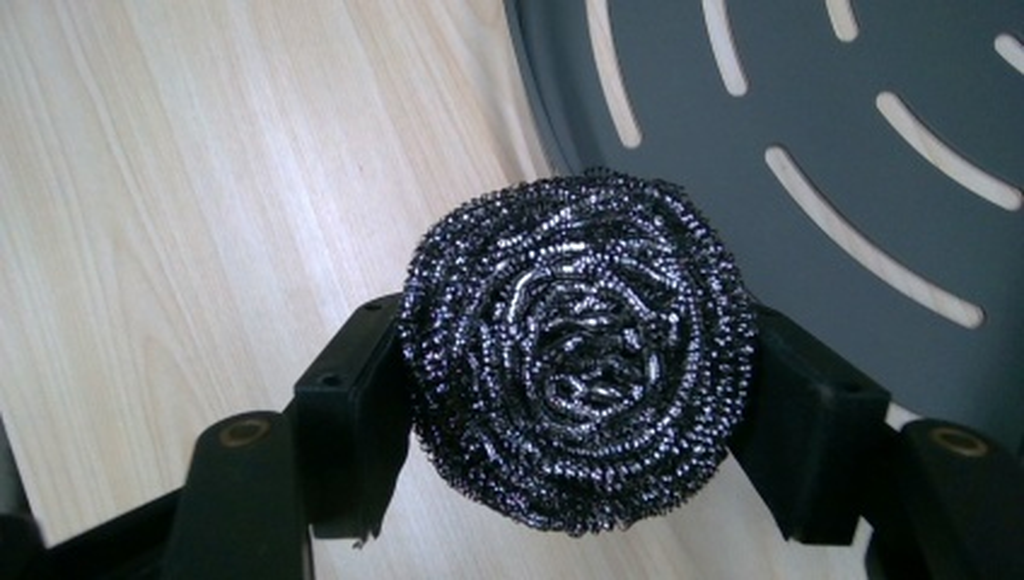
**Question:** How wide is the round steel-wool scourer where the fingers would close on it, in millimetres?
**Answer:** 46

